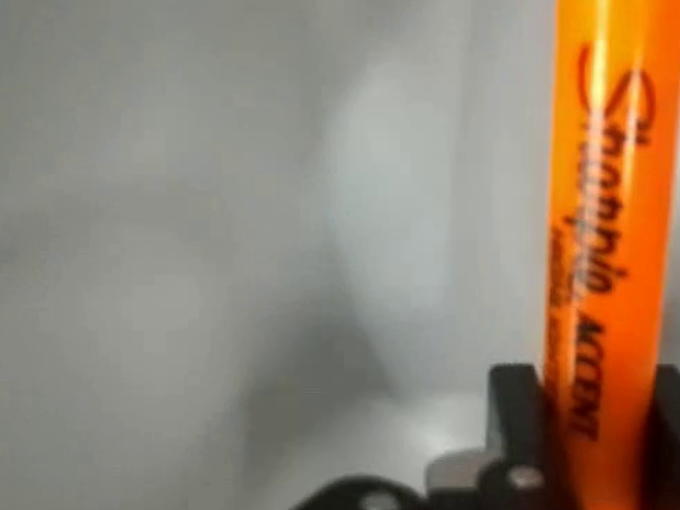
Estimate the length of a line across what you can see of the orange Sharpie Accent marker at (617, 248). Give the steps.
Physical size ≈ 1.6 cm
Edges: (549, 241), (664, 253)
Apparent size = sqrt((664 - 549)^2 + (253 - 241)^2) = 116 px
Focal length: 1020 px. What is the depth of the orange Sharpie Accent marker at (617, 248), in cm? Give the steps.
Depth = focal length * physical size / apparent size = 1020 * 1.6 / 116 = 14.1 cm
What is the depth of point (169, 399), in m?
0.172
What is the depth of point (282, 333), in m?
0.188
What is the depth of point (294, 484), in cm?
18.9
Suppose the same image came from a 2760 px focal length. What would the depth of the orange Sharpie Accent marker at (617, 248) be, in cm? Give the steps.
Depth = focal length * physical size / apparent size = 2760 * 1.6 / 116 = 38.1 cm
